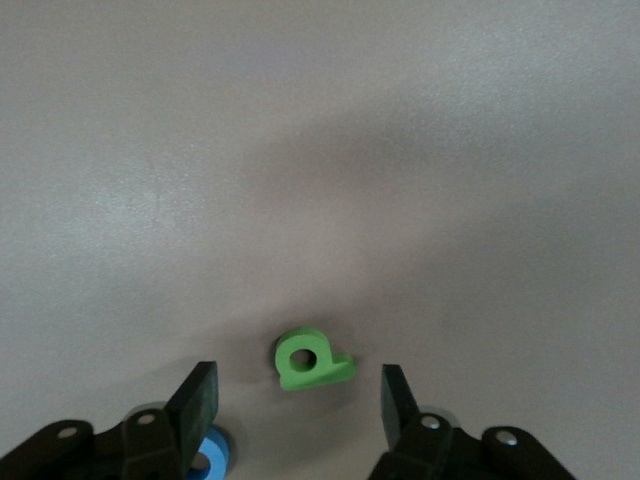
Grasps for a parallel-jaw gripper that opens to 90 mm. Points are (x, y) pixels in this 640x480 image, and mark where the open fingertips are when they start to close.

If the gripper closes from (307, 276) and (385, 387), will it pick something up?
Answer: No

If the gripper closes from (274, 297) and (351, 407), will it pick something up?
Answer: Yes

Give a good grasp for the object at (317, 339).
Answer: [[302, 301], [323, 401]]

